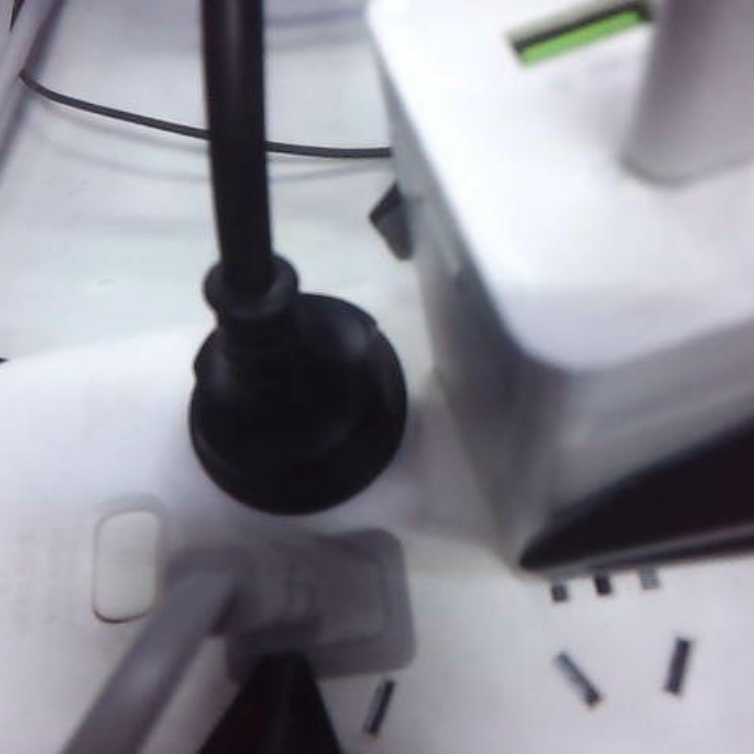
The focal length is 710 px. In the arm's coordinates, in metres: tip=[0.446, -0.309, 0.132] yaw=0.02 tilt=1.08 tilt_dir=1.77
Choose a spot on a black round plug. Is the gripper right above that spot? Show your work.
Black round plug: pixel (294, 401)
Where the gripper would land: (284, 664)
Gap right in the picture ≈ 0.004 m
Gap up in the picture ≈ 0.032 m
Picture right, in the arm's axes = (cos(yaw), sin(yaw)) = (cos(0.02), sin(0.02)) = (1.000, 0.020)
Picture up, in the arm's axes = (-sin(yaw), cos(yaw)) = (-0.020, 1.000)
Move = gap right × picture right + gap up × picture up = 0.004 × (1.000, 0.020) + 0.032 × (-0.020, 1.000) = (0.003, 0.032) m
Target = tip + move = (0.446, -0.309) + (0.003, 0.032) = (0.449, -0.277) m
Length of the move = √(0.003² + 0.032²) = 0.032 m
Lined up (within 0.02 m)? 0.032 ≥ 0.02, so no
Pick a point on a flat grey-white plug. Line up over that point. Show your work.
Flat grey-white plug: pixel (318, 597)
Where the gripper would land: (284, 664)
Gap right in the picture ≈ 0.003 m
Gap up in the picture ≈ 0.009 m
Picture right, in the arm's axes = (cos(yaw), sin(yaw)) = (cos(0.02), sin(0.02)) = (1.000, 0.020)
Picture up, in the arm's axes = (-sin(yaw), cos(yaw)) = (-0.020, 1.000)
Move = gap right × picture right + gap up × picture up = 0.003 × (1.000, 0.020) + 0.009 × (-0.020, 1.000) = (0.003, 0.009) m
Target = tip + move = (0.446, -0.309) + (0.003, 0.009) = (0.449, -0.300) m
Length of the move = √(0.003² + 0.009²) = 0.009 m
Lined up already (within 0.02 m)? 0.009 < 0.02, so yes
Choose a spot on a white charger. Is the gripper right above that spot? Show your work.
White charger: pixel (577, 267)
Where the gripper would land: (284, 664)
Gap right in the picture ≈ 0.042 m
Gap up in the picture ≈ 0.016 m
Picture right, in the arm's axes = (cos(yaw), sin(yaw)) = (cos(0.02), sin(0.02)) = (1.000, 0.020)
Picture up, in the arm's axes = (-sin(yaw), cos(yaw)) = (-0.020, 1.000)
Move = gap right × picture right + gap up × picture up = 0.042 × (1.000, 0.020) + 0.016 × (-0.020, 1.000) = (0.042, 0.017) m
Target = tip + move = (0.446, -0.309) + (0.042, 0.017) = (0.488, -0.292) m
Length of the move = √(0.042² + 0.017²) = 0.045 m
Lined up (within 0.02 m)? 0.045 ≥ 0.02, so no
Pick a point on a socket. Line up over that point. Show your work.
Socket: pixel (43, 472)
Where the gripper would land: (284, 664)
Gap right in the picture ≈ -0.051 m
Gap up in the picture ≈ 0.035 m
Picture right, in the arm's axes = (cos(yaw), sin(yaw)) = (cos(0.02), sin(0.02)) = (1.000, 0.020)
Picture up, in the arm's axes = (-sin(yaw), cos(yaw)) = (-0.020, 1.000)
Move = gap right × picture right + gap up × picture up = -0.051 × (1.000, 0.020) + 0.035 × (-0.020, 1.000) = (-0.052, 0.034) m
Target = tip + move = (0.446, -0.309) + (-0.052, 0.034) = (0.394, -0.275) m
Length of the move = √((-0.052)² + 0.034²) = 0.062 m
Lined up already (within 0.02 m)? 0.062 ≥ 0.02, so no
